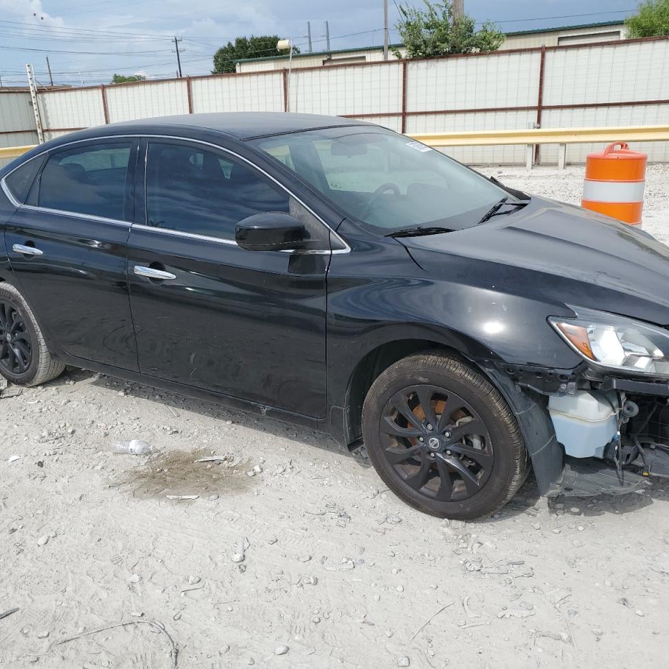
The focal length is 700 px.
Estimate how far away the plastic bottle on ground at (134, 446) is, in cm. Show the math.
Edge pixels: (111, 445), (153, 449)
Physical span ≈ 23.3 cm
Span in the image = √((153 − 111)² + (449 − 445)²) = 42 px
Depth = focal length × physical span ÷ span in the image = 700 × 23.3 ÷ 42 = 388.3 cm
